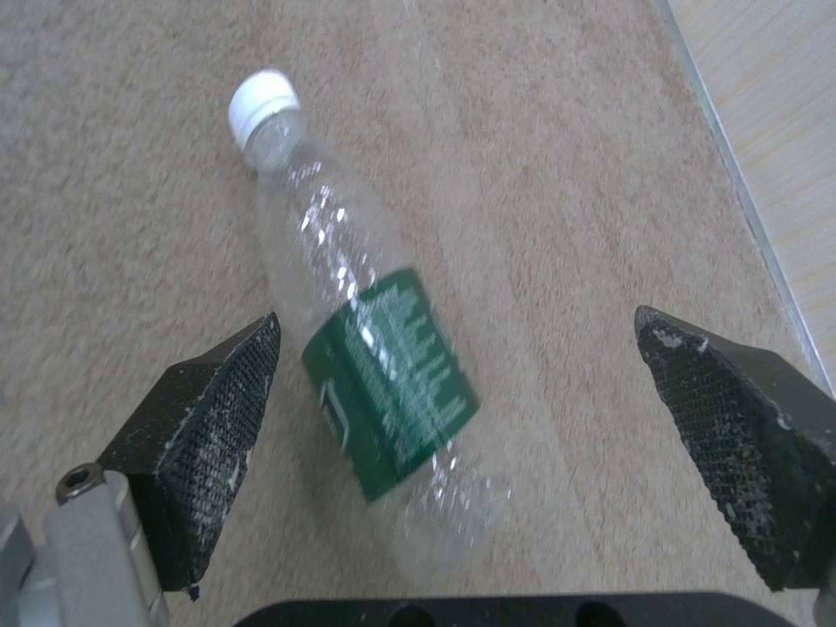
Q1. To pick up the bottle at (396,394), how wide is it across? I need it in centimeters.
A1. 5.6 cm

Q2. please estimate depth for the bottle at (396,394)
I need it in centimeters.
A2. 15.4 cm

